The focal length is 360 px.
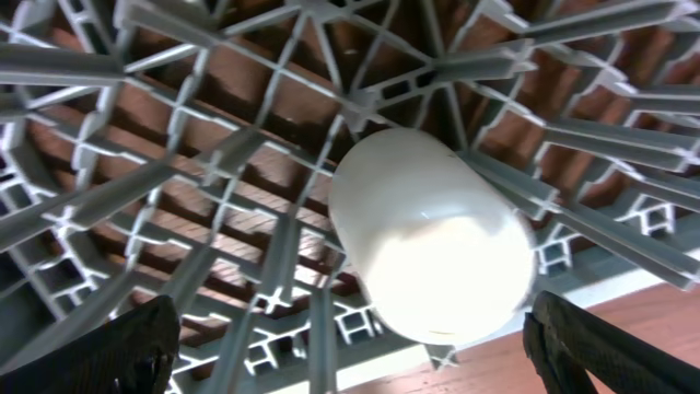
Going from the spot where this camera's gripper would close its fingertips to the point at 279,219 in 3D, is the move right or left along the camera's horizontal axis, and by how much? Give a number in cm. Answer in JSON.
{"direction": "left", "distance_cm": 3.9}

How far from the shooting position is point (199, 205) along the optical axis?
0.694 feet

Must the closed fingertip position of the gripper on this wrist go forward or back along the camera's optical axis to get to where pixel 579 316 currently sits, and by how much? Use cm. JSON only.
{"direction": "back", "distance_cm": 2.3}

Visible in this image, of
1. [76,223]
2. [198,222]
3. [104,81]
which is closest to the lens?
[76,223]

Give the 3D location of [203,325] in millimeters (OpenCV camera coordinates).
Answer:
(-97, 88, 240)

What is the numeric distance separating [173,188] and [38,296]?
10.4cm

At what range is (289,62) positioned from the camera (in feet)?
0.594

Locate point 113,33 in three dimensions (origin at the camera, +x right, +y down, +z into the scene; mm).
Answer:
(-116, -80, 174)

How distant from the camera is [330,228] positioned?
0.729 ft

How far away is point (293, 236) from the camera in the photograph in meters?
0.195

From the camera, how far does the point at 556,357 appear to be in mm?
78

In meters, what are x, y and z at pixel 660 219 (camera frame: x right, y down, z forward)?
(0.203, 0.016, 0.228)

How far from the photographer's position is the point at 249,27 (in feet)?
0.575

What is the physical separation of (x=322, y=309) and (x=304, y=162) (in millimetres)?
91

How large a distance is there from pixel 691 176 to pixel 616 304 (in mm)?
100

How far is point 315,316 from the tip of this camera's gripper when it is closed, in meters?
0.124

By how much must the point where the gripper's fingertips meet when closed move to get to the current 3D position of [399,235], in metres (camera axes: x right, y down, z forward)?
(0.019, -0.021, 0.029)

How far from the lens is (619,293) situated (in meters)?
0.225

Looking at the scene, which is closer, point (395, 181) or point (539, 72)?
point (395, 181)

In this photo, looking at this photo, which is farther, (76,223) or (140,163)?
(140,163)

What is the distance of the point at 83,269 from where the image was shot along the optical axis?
20.4 centimetres

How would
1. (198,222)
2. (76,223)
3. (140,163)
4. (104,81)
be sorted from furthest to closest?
(198,222) → (140,163) → (104,81) → (76,223)

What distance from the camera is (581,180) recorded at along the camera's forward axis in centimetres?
22.2

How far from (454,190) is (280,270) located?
8.8 centimetres

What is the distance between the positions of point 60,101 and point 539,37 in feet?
0.807

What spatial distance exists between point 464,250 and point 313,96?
118 mm

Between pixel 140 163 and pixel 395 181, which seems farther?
pixel 140 163
